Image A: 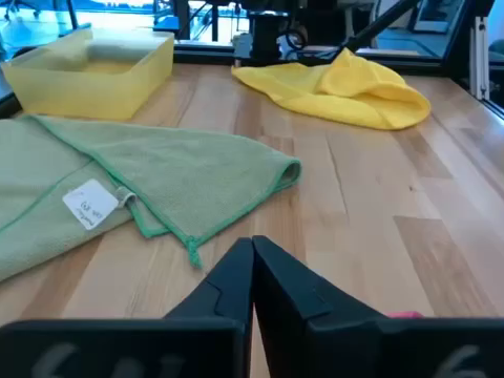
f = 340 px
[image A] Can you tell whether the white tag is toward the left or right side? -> Left.
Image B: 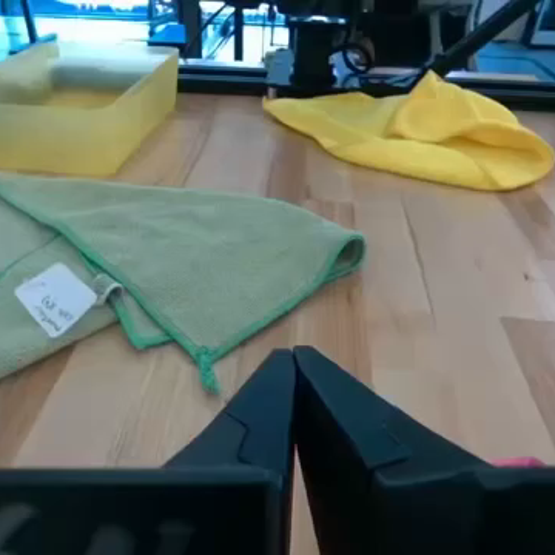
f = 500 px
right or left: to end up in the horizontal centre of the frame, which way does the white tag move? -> Right.
